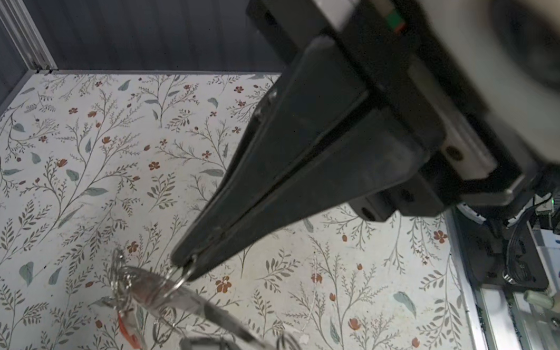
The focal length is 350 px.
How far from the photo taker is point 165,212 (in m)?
0.453

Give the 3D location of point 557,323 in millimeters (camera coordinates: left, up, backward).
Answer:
(-258, -134, -379)

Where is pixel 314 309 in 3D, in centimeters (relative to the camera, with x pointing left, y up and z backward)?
(-3.3, -13.4, -38.1)

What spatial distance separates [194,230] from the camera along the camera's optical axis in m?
0.109

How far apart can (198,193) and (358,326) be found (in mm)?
247

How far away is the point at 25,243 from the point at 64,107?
0.265 m

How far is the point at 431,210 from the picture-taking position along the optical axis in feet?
0.461

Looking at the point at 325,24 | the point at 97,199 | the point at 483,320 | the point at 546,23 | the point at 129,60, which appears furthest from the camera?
the point at 129,60

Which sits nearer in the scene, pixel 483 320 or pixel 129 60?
pixel 483 320

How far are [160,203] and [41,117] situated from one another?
30.6 cm

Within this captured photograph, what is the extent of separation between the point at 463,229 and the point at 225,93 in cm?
39.1

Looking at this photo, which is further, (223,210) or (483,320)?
(483,320)

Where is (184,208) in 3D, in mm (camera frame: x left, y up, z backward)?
(129, -43, -456)

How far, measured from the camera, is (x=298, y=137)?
0.105 m

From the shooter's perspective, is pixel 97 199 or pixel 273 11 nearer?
pixel 273 11

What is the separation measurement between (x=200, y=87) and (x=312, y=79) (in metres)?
0.546

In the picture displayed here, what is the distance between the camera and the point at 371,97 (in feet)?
0.357

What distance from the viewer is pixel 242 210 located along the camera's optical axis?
10.8 centimetres

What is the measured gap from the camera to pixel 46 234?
42.6 cm

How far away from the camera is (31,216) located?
442mm

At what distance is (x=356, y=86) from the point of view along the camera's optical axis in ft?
0.343

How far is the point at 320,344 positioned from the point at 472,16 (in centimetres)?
35.1

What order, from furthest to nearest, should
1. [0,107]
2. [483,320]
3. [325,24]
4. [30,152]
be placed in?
[0,107] → [30,152] → [483,320] → [325,24]
